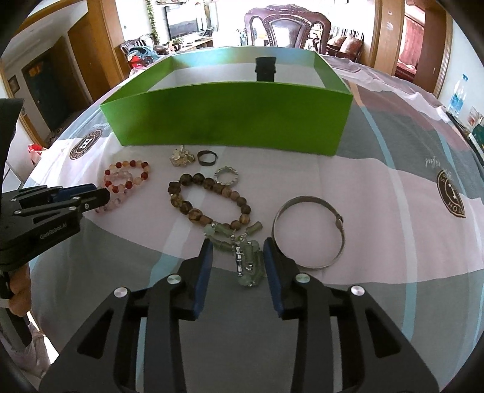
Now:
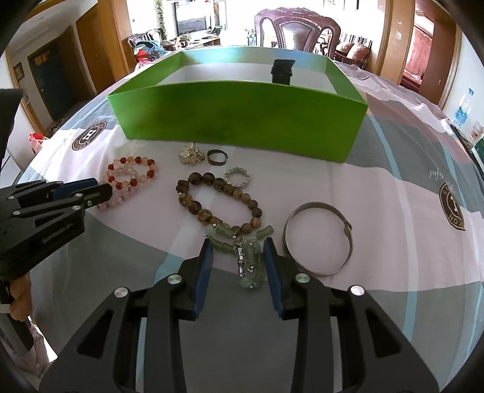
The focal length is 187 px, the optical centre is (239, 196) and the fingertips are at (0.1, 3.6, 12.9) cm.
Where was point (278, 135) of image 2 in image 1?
[266, 132]
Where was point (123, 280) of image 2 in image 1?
[122, 281]
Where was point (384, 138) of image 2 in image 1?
[377, 129]
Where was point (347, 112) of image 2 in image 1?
[333, 104]
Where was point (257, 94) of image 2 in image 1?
[243, 93]
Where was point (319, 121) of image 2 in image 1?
[304, 116]
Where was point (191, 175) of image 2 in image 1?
[181, 177]
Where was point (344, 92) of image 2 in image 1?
[331, 85]
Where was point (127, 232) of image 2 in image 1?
[123, 235]
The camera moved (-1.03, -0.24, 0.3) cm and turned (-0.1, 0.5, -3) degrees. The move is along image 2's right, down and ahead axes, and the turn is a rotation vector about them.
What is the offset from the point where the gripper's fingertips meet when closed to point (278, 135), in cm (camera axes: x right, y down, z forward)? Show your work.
Same point in image 1: (266, 132)
Lens distortion: too large to triangulate
Estimated depth ≈ 16.8 cm
Right of the camera ≈ 3.7 cm
Down from the camera ≈ -5.9 cm
Offset = (right, down, depth) − fingertips = (3.7, -5.9, 16.8) − (0.1, 3.6, 12.9) = (3.6, -9.5, 3.9) cm
Between the fingers? no
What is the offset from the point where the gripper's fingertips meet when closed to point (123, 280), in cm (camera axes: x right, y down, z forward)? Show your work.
Same point in image 1: (122, 281)
Lens distortion: too large to triangulate
Estimated depth ≈ 11.4 cm
Right of the camera ≈ -9.0 cm
Down from the camera ≈ 6.6 cm
Offset = (right, down, depth) − fingertips = (-9.0, 6.6, 11.4) − (0.1, 3.6, 12.9) = (-9.1, 3.0, -1.5) cm
Between the fingers? no
